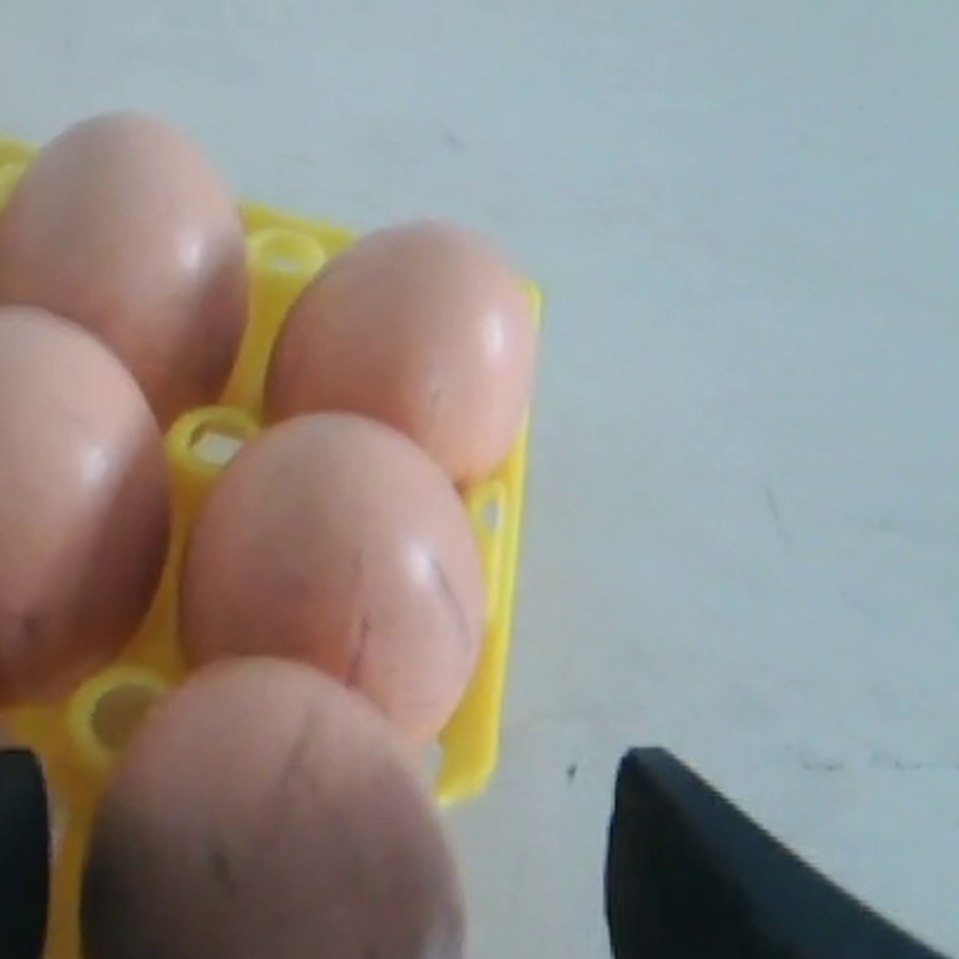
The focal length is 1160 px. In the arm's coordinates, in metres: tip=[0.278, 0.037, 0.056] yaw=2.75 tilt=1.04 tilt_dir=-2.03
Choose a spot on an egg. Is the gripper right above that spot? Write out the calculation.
Egg: at (276, 908)
Where the gripper would land: (339, 824)
Offset right in the picture ≈ -0.007 m
Offset up in the picture ≈ -0.012 m
Picture right, in the arm's axes = (cos(yaw), sin(yaw)) = (cos(2.75), sin(2.75)) = (-0.924, 0.382)
Picture up, in the arm's axes = (-sin(yaw), cos(yaw)) = (-0.382, -0.924)
Move = offset right · picture right + offset up · picture up = -0.007 · (-0.924, 0.382) + (-0.012) · (-0.382, -0.924) = (0.011, 0.008) m
New position = tip + move = (0.278, 0.037) + (0.011, 0.008) = (0.289, 0.045) m
Length of the move = √(0.011² + 0.008²) = 0.014 m
Lined up (within 0.02 m)? 0.014 < 0.02, so yes
